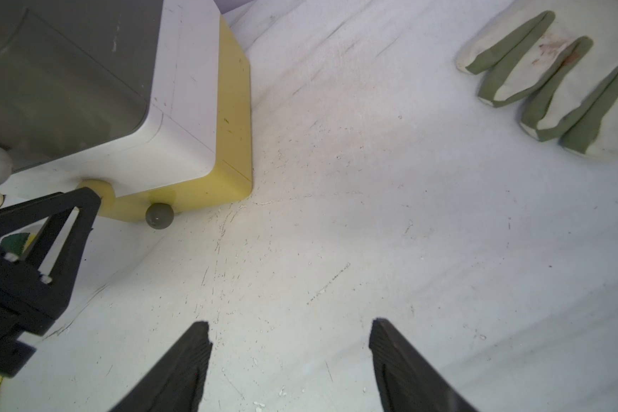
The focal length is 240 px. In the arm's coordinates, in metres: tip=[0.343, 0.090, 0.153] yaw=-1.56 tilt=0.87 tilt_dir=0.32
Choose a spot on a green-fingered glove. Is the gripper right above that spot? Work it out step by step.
Green-fingered glove: pixel (555, 48)
Going straight down, the gripper lands at: (340, 309)
Gap right in the image ≈ 0.202 m
Gap up in the image ≈ 0.202 m
Image right, in the arm's axes = (cos(yaw), sin(yaw)) = (cos(-1.56), sin(-1.56)) = (0.011, -1.000)
Image up, in the arm's axes = (-sin(yaw), cos(yaw)) = (1.000, 0.011)
Move = gap right × image right + gap up × image up = 0.202 × (0.011, -1.000) + 0.202 × (1.000, 0.011) = (0.204, -0.200) m
Target = tip + move = (0.343, 0.090) + (0.204, -0.200) = (0.547, -0.110) m
Length of the move = √(0.204² + (-0.200)²) = 0.286 m
Lined up (within 0.02 m)? 0.286 ≥ 0.02, so no
